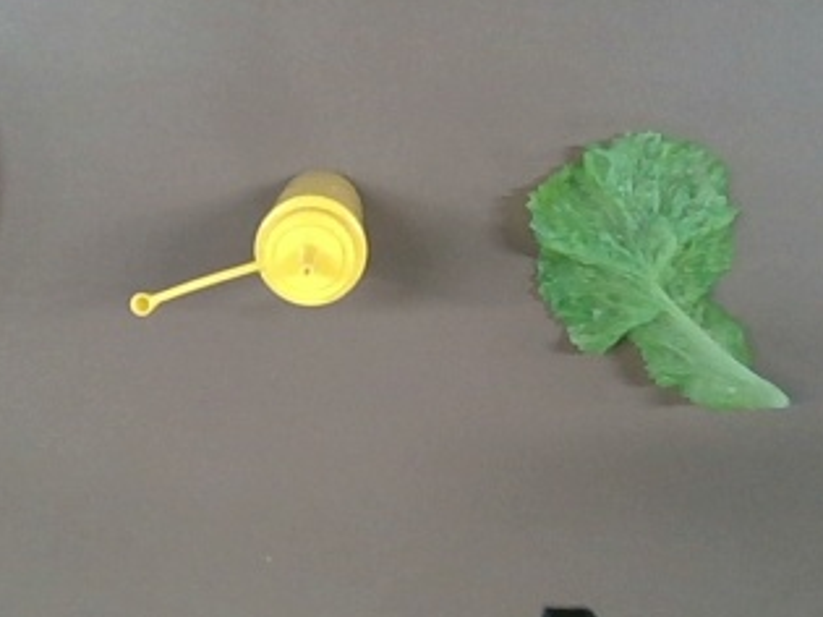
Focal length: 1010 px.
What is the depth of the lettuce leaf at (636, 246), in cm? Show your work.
Real size ~ 13.8 cm
Edges: (609, 145), (675, 388)
Apparent size = sqrt((675 - 609)**2 + (388 - 145)**2) = 252 px
Depth = focal length * real size / apparent size = 1010 * 13.8 / 252 = 55.3 cm
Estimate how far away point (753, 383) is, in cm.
53.1
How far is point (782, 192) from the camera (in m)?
0.557
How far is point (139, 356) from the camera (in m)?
0.587
